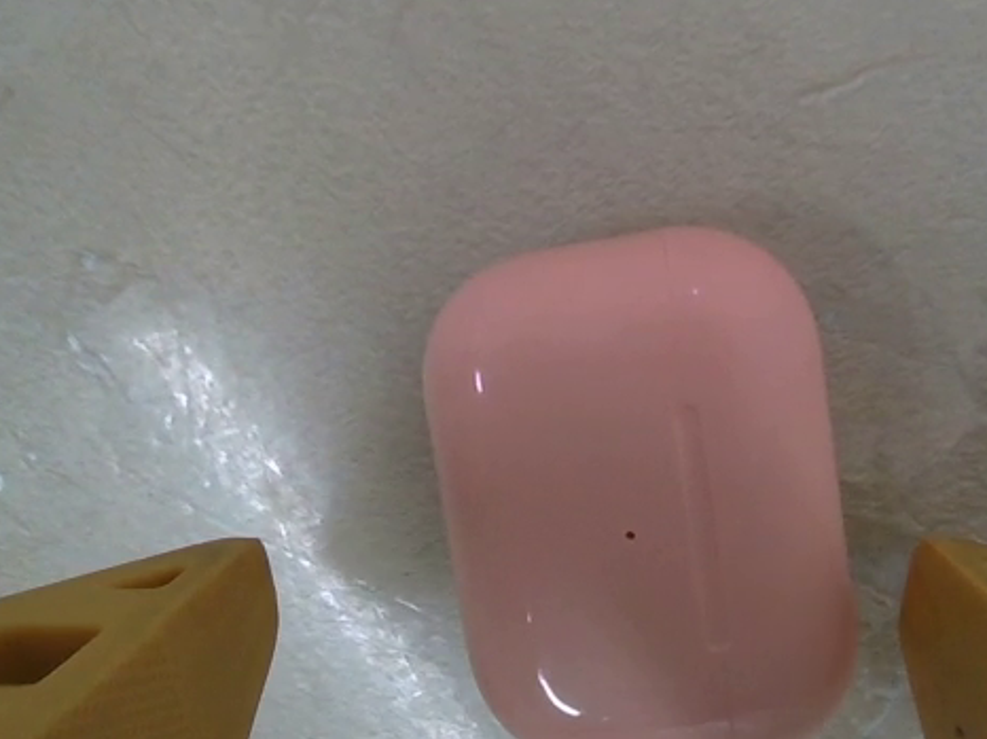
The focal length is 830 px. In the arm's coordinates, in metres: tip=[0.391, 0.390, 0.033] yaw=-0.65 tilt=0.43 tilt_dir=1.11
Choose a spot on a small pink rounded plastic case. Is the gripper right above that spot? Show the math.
Small pink rounded plastic case: pixel (632, 430)
Where the gripper would land: (598, 593)
Offset right in the image ≈ 0.004 m
Offset up in the image ≈ 0.021 m
Image right, in the arm's axes = (cos(yaw), sin(yaw)) = (cos(-0.65), sin(-0.65)) = (0.796, -0.605)
Image up, in the arm's axes = (-sin(yaw), cos(yaw)) = (0.605, 0.796)
Move = offset right × image right + offset up × image up = 0.004 × (0.796, -0.605) + 0.021 × (0.605, 0.796) = (0.016, 0.014) m
Goal = tip + move = (0.391, 0.390) + (0.016, 0.014) = (0.407, 0.404) m
Distance to move = √(0.016² + 0.014²) = 0.021 m
Lined up (within 0.02 m)? 0.021 ≥ 0.02, so no
